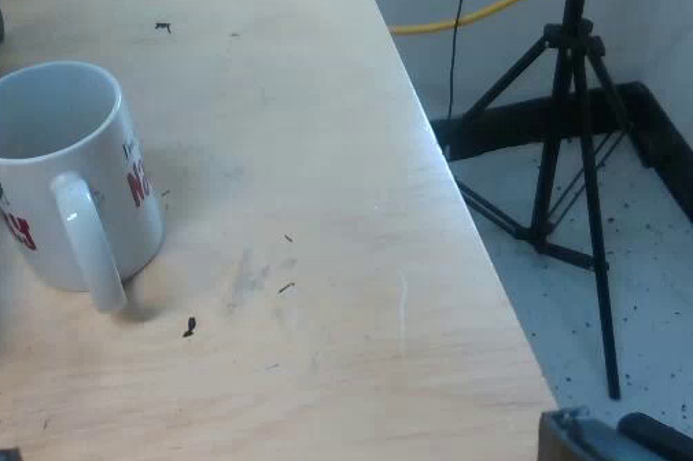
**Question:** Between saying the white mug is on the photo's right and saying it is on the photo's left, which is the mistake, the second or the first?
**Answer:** the first

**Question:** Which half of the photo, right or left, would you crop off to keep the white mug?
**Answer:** right

